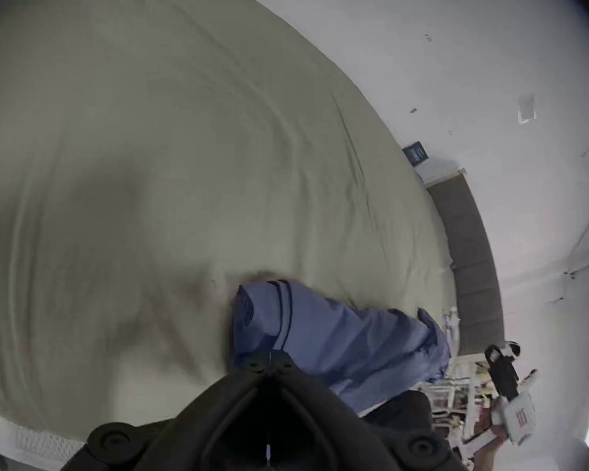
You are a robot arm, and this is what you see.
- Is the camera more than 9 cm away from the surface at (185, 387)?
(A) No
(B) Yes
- B
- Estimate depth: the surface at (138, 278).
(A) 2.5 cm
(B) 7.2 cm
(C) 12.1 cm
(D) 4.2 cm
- C
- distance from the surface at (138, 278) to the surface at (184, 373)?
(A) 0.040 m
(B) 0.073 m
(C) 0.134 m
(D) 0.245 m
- B
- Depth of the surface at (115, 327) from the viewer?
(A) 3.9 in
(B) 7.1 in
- A
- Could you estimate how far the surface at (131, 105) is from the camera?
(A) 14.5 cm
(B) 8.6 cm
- A
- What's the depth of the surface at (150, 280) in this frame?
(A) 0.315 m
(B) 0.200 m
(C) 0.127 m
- C
